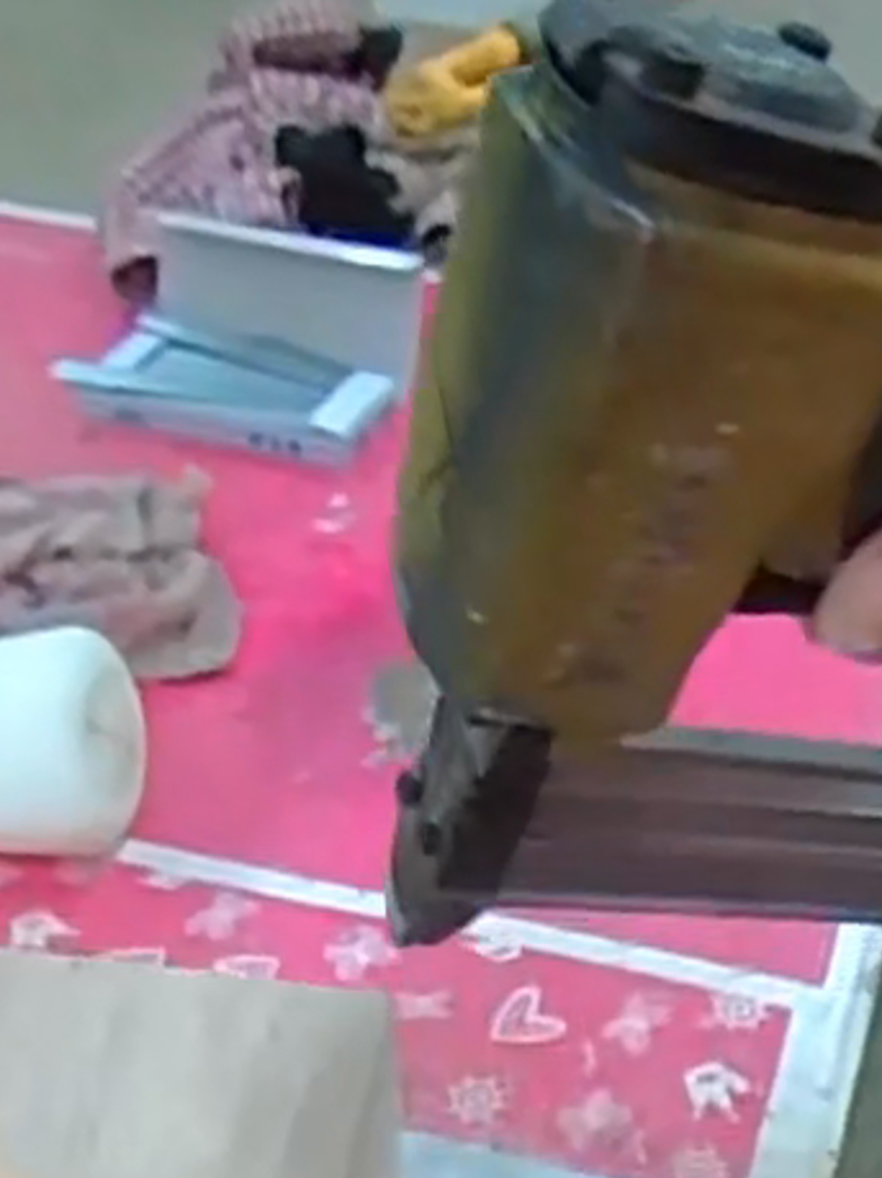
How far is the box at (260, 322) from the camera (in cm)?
74.1
